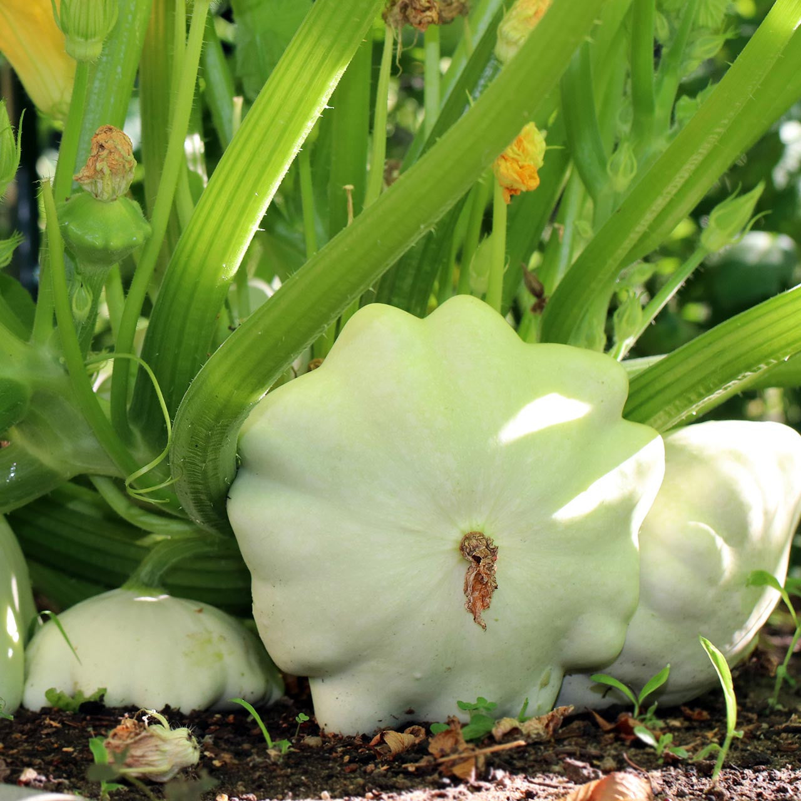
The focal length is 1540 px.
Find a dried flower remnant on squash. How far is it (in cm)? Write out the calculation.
Pixel: (479, 574)
Edge pixels: (478, 531), (485, 631)
Apparent size = sqrt((485 - 478)^2 + (631 - 531)^2) = 100 px
Real size ≈ 3.7 cm
Depth = focal length * real size / apparent size = 1540 * 3.7 / 100 = 57.0 cm
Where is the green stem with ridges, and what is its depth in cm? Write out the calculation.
Pixel: (75, 348)
Edge pixels: (42, 186), (123, 472)
Apparent size = sqrt((123 - 42)^2 + (472 - 186)^2) = 297 px
Real size ≈ 11.5 cm
Depth = focal length * real size / apparent size = 1540 * 11.5 / 297 = 59.6 cm
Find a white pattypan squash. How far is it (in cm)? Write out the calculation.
Pixel: (443, 517)
Edge pixels: (276, 661), (619, 366)
Apparent size = sqrt((619 - 276)^2 + (661 - 366)^2) = 452 px
Real size ≈ 17.6 cm
Depth = focal length * real size / apparent size = 1540 * 17.6 / 452 = 60.0 cm
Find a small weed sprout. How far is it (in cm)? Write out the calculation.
Pixel: (729, 701)
Edge pixels: (708, 640), (716, 780)
Apparent size = sqrt((716 - 708)^2 + (780 - 640)^2) = 140 px
Real size ≈ 5.1 cm
Depth = focal length * real size / apparent size = 1540 * 5.1 / 140 = 56.1 cm
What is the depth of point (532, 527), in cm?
59.6
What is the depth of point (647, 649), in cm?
64.5
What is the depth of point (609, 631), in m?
0.621
